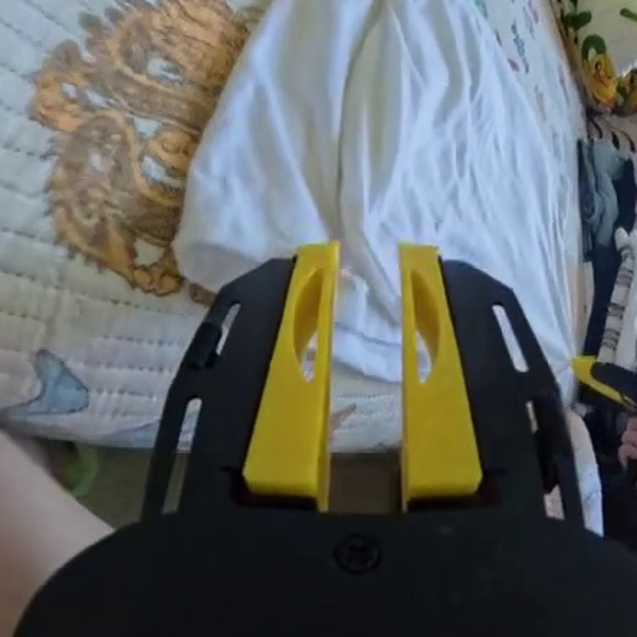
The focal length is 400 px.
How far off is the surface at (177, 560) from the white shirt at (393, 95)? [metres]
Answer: about 0.297 m
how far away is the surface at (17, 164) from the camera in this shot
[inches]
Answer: about 5.0 in
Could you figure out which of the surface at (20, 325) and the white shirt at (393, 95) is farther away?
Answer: the white shirt at (393, 95)
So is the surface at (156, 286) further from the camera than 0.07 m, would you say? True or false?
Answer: true
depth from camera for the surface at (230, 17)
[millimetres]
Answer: about 185 mm
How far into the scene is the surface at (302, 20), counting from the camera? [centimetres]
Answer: about 21.6 cm
